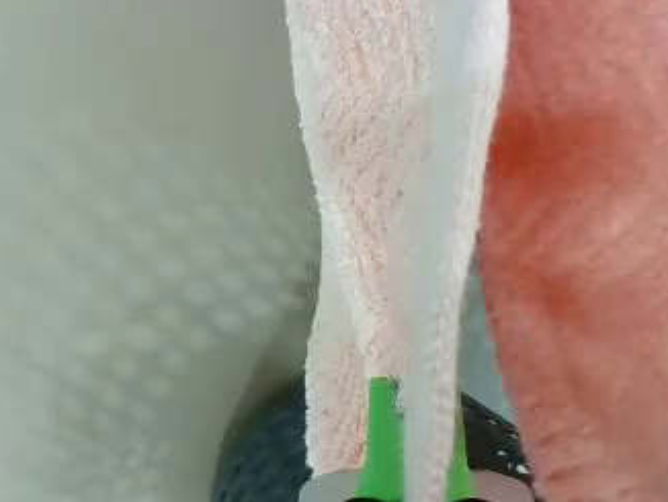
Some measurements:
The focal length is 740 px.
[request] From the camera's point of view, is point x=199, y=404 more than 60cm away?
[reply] No
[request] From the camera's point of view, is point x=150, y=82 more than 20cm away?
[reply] Yes
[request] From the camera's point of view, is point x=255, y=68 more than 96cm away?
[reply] No
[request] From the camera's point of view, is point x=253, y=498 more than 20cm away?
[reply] Yes
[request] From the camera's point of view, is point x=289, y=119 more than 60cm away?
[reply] No
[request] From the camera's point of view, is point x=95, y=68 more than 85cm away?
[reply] No
